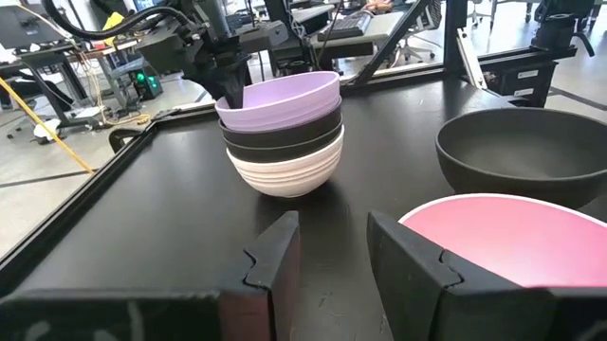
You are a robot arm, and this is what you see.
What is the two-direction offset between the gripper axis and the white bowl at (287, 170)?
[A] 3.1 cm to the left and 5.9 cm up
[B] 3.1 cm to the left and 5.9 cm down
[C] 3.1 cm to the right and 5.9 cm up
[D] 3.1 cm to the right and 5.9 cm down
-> B
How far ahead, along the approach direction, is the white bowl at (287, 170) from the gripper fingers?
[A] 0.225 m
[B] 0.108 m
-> A
